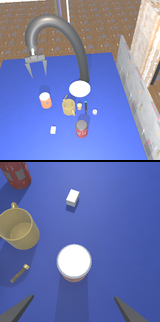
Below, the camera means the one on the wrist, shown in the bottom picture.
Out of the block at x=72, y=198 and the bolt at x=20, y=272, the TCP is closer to the bolt.
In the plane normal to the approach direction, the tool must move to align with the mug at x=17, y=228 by 17.7 cm to the left and 8.8 cm up.
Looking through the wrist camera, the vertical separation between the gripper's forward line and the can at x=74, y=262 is 1.0 cm up.
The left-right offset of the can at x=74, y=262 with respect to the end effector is 0.4 cm to the left.
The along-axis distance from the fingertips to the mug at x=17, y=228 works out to 28.4 cm.
